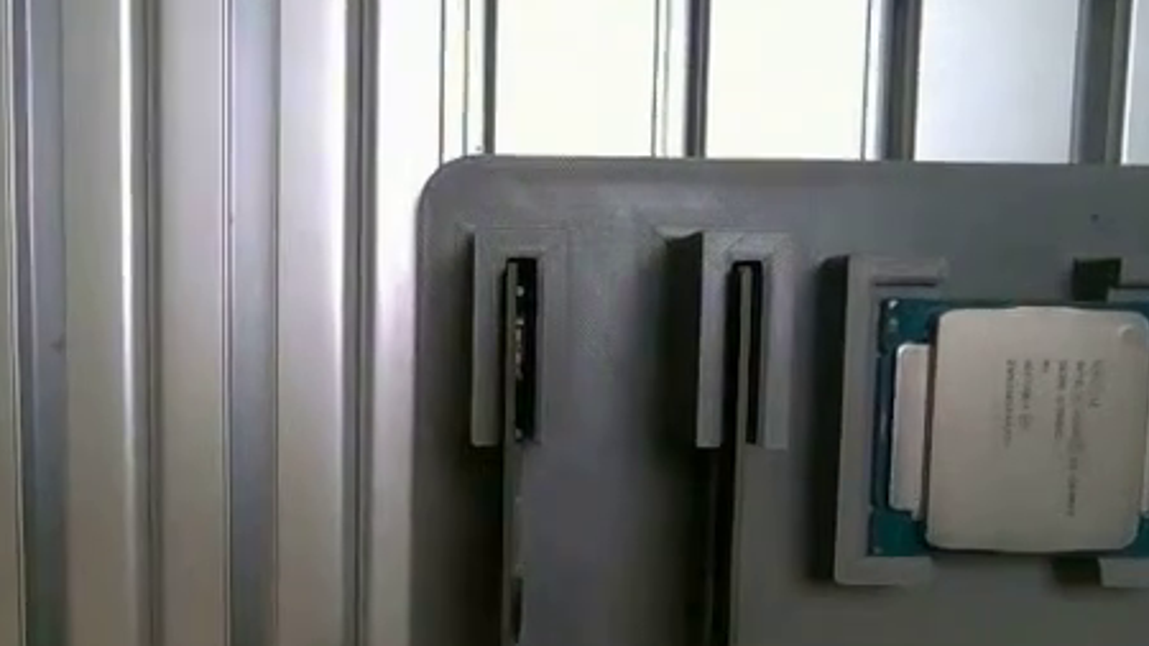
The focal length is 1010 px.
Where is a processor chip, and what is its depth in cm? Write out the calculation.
Location: (1037, 422)
Endpoints: (1032, 553), (1045, 308)
Apparent span = √((1045 − 1032)² + (553 − 308)²) = 245 px
True span ≈ 4.2 cm
Depth = focal length × true span ÷ apparent span = 1010 × 4.2 ÷ 245 = 17.3 cm
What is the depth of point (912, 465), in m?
0.172
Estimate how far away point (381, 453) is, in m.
0.190
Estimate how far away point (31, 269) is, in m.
0.190
